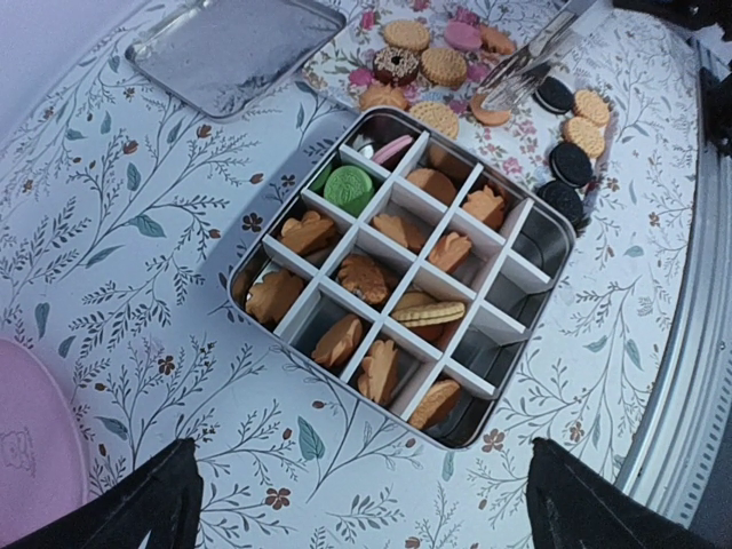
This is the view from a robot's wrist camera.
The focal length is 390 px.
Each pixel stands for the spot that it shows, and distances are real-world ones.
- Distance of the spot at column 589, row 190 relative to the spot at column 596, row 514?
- 34 cm
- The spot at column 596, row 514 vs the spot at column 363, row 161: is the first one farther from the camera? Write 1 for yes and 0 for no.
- 0
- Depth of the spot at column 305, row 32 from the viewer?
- 35 cm
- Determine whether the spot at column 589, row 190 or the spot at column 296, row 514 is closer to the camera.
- the spot at column 296, row 514
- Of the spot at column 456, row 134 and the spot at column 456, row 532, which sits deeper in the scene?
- the spot at column 456, row 134
